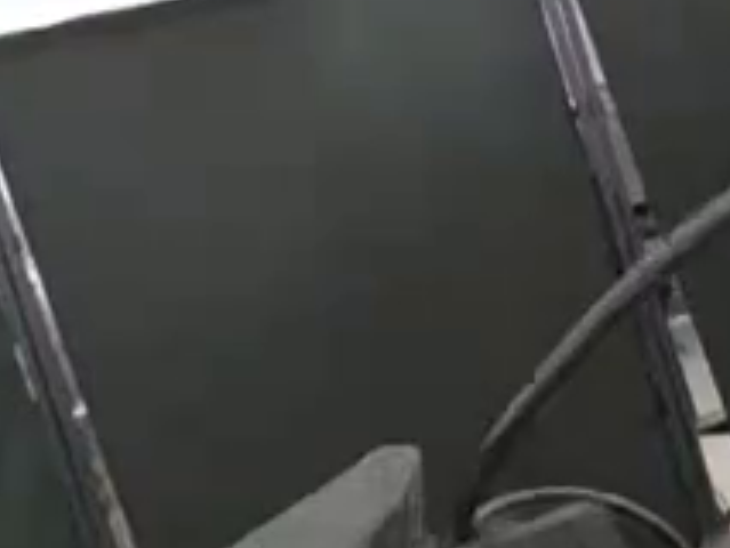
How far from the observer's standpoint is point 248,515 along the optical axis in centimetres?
165.5

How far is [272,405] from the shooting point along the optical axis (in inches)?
65.65

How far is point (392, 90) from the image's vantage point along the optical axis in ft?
5.623

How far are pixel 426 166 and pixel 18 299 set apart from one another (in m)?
0.608

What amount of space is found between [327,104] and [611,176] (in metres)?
0.450

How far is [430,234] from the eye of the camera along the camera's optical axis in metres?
1.703

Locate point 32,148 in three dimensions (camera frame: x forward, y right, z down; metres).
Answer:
(1.662, -0.458, -0.175)

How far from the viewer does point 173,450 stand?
1.650m

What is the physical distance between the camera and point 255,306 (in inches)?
65.91

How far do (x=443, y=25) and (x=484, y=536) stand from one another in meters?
1.520

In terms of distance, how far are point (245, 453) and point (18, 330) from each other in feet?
1.162

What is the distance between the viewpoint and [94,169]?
1667mm

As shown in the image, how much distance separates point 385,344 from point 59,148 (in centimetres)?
53.9

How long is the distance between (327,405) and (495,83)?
55.5 cm

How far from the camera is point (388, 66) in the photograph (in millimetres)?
1717

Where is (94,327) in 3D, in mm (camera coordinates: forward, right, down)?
(1650, -373, 76)

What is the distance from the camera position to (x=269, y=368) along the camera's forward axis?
5.480ft

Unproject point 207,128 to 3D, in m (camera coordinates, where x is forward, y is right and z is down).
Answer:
(1.688, -0.222, -0.212)
